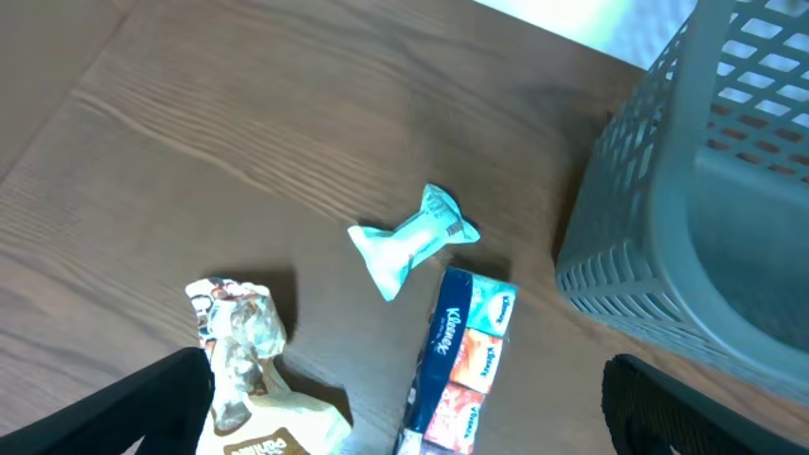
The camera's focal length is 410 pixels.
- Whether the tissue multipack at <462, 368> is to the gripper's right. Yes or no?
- Yes.
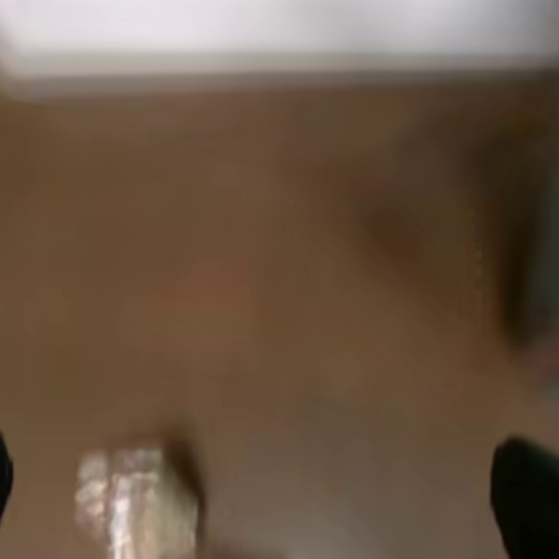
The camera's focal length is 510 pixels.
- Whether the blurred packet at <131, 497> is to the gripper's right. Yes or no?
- No.
